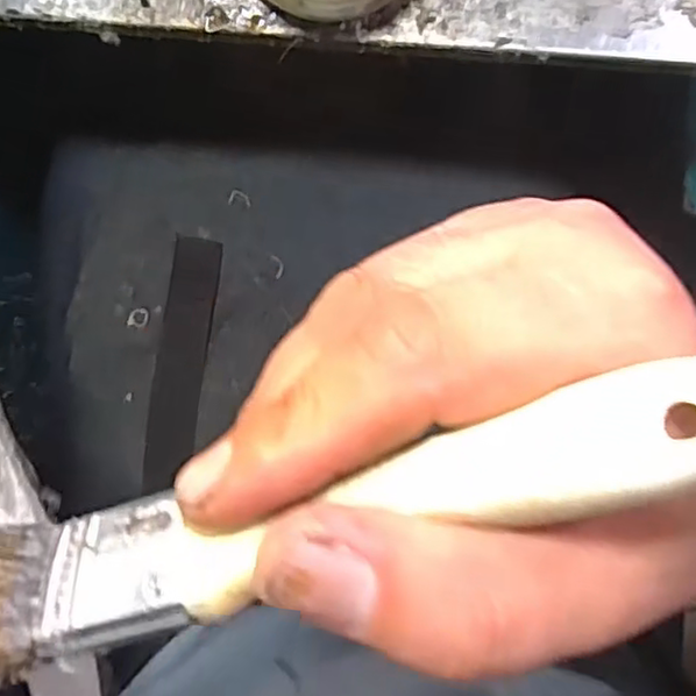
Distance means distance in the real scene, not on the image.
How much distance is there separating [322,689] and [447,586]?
25.7 cm

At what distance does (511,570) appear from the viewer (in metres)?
0.12

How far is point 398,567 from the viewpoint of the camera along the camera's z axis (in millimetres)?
119

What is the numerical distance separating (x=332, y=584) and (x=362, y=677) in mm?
259

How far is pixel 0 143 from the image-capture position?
59.9 centimetres

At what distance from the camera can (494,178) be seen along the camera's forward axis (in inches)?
27.30

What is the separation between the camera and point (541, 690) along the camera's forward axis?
355 mm

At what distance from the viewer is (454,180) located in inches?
28.03

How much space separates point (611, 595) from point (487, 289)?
55 mm

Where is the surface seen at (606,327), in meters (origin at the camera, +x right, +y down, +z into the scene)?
(0.042, -0.005, 0.126)

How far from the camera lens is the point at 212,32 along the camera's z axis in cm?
34.4

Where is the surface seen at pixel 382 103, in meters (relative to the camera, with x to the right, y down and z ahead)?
(0.034, -0.242, 0.703)

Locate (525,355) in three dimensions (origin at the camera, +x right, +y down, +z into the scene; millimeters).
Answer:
(28, 0, 122)

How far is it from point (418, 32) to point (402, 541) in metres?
0.29

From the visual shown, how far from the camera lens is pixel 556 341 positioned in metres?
0.12

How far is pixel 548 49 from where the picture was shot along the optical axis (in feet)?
1.16
